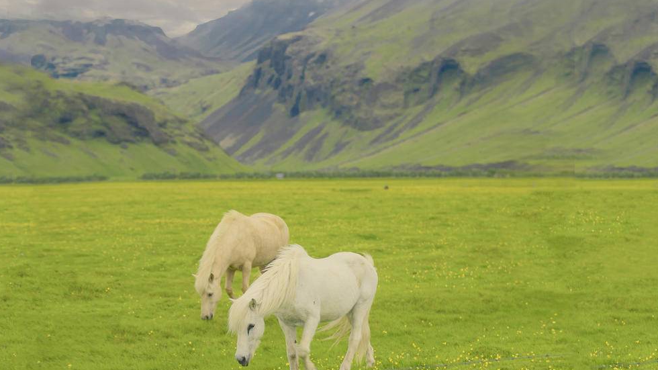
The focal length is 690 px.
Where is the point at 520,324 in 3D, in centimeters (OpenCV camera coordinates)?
(785, 572, 2830)

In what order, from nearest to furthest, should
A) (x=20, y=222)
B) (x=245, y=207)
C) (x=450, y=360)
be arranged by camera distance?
1. (x=450, y=360)
2. (x=20, y=222)
3. (x=245, y=207)

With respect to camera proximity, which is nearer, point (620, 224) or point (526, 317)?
point (526, 317)

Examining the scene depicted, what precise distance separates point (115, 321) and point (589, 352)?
17462 millimetres

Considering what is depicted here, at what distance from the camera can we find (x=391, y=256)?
42304mm

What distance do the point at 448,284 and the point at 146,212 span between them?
44.0 m

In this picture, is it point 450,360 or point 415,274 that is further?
point 415,274

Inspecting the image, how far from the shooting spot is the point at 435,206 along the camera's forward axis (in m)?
74.1

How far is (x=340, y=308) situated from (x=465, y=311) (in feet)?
39.1

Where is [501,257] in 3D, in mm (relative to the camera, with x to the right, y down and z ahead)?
(10475, 4398, 41911)

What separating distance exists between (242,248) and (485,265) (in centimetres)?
1629

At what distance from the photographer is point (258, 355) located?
22.8 meters

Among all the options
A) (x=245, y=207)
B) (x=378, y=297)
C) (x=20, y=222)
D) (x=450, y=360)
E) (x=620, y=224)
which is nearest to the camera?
(x=450, y=360)

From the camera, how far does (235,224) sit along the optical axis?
96.2 feet

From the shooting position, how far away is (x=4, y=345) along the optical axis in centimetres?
2394

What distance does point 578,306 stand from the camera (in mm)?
30825

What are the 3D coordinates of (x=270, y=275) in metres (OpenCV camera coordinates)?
(-1.54, 2.41, 18.48)

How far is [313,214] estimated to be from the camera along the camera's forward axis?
65150 millimetres

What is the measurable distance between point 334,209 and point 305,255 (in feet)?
168

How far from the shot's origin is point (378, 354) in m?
23.0

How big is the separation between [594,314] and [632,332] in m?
2.58

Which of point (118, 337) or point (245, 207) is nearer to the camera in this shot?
point (118, 337)

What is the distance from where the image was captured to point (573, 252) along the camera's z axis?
140ft
